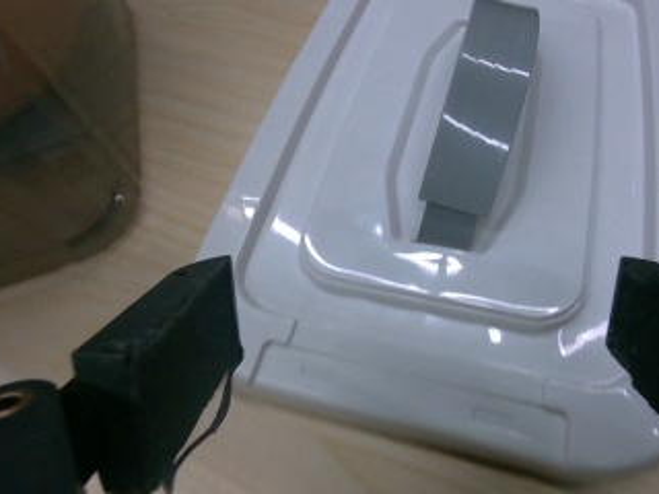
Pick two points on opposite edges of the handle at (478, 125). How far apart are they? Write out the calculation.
True size: about 2.6 cm
Edge pixels: (440, 115), (516, 136)
Size in pixels = sqrt((516 - 440)^2 + (136 - 115)^2) = 79 px
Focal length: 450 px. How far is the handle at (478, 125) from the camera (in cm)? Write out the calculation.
Depth = focal length * true size / size in pixels = 450 * 2.6 / 79 = 14.8 cm
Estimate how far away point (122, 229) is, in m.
0.185
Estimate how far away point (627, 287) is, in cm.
8.6
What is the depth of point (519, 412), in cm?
12.8
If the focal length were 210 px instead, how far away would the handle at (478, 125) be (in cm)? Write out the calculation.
Depth = focal length * true size / size in pixels = 210 * 2.6 / 79 = 6.9 cm
